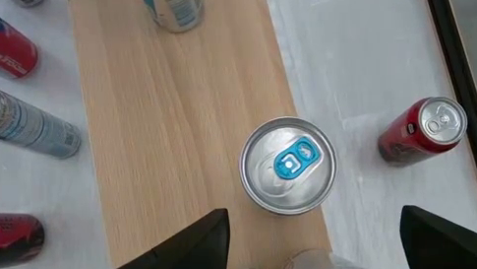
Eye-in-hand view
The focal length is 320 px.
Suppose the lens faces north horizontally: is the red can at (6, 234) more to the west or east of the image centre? west
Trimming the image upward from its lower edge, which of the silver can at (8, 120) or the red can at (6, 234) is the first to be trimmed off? the red can
